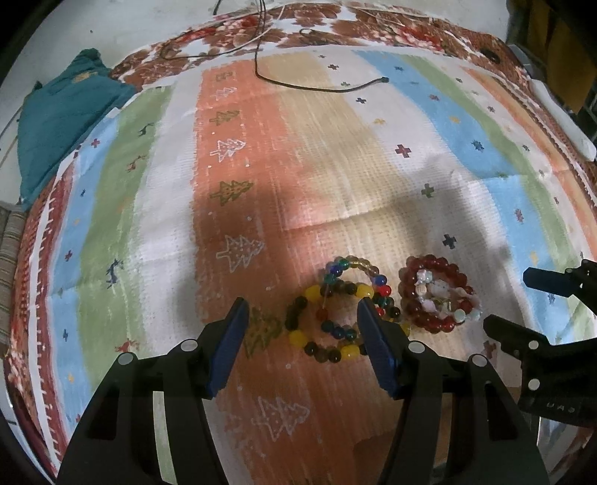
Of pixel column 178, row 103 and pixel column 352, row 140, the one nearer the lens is pixel column 352, row 140.
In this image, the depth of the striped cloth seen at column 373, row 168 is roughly 22 cm.
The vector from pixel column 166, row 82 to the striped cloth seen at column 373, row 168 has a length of 46 cm.
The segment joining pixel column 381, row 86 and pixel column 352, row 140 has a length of 16 cm.
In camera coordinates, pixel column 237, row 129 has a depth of 25 cm.
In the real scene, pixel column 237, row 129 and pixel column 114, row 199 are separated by 18 cm, point to point.
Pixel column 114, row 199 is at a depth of 22 cm.
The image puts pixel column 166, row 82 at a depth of 33 cm.
